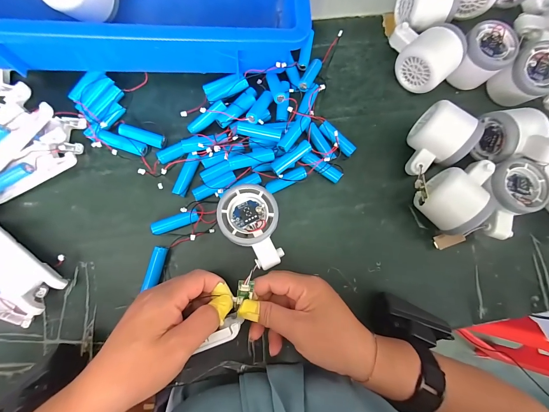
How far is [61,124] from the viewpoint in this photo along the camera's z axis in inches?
11.65

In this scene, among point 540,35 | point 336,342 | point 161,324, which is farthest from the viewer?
point 540,35

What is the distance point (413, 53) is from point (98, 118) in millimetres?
363

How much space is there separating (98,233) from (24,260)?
2.48 inches

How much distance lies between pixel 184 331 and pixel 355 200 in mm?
226

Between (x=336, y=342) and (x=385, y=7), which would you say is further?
(x=385, y=7)

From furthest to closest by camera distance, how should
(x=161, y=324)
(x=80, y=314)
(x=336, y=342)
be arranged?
(x=80, y=314)
(x=336, y=342)
(x=161, y=324)

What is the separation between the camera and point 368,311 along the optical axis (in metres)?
0.293

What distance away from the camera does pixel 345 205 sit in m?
0.317

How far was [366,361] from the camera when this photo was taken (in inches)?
8.66

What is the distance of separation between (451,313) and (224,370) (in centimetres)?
25.9

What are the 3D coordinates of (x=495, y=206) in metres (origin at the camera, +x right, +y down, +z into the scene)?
(0.226, 0.001, 0.271)

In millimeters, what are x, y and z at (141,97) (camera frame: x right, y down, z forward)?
(-157, -128, 313)

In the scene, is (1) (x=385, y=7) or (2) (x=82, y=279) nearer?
(2) (x=82, y=279)

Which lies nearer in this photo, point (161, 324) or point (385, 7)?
point (161, 324)

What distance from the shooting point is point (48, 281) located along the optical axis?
0.841 feet

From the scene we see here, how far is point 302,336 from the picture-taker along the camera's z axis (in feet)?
0.741

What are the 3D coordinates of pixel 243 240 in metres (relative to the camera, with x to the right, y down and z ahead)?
(-0.029, 0.032, 0.249)

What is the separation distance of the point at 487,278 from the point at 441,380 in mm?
149

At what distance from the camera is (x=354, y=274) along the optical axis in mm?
303

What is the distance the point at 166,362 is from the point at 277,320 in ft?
0.308

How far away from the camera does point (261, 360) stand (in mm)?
280

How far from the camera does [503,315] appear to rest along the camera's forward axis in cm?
30.6
